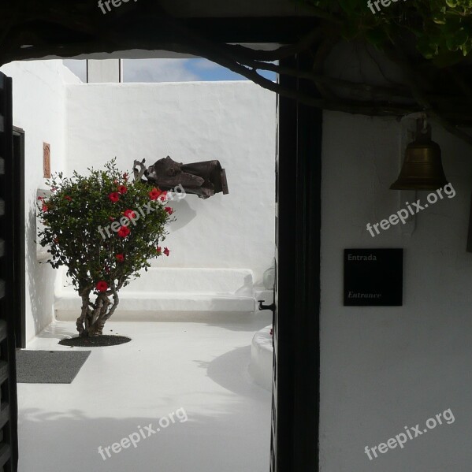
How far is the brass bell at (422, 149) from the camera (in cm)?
251.2
